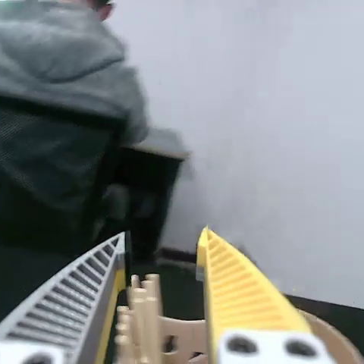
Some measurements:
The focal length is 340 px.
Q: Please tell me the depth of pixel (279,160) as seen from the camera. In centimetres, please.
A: 128.3 cm
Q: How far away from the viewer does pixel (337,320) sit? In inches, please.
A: 22.8 in
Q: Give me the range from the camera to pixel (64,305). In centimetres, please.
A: 8.8 cm
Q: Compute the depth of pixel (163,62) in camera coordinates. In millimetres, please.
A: 1638 mm
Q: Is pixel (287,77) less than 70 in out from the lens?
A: yes
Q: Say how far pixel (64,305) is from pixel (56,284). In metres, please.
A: 0.008 m
